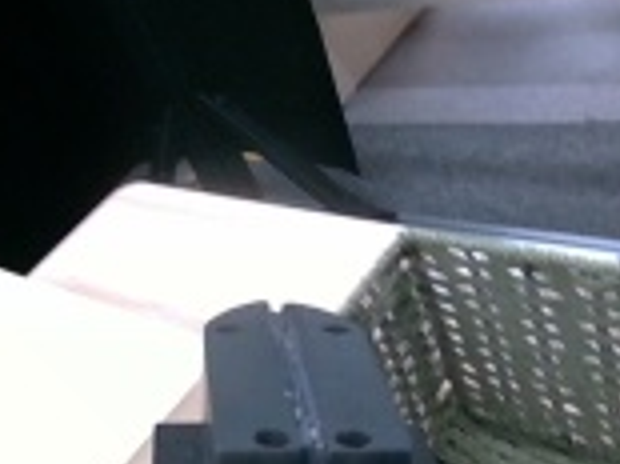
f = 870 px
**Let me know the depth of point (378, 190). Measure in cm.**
178.3 cm

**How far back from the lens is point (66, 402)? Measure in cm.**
49.7 cm

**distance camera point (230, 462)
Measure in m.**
0.080 m

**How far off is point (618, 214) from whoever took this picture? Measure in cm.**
148.3 cm

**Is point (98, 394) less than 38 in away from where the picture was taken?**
yes

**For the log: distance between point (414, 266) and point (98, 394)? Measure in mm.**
216 mm

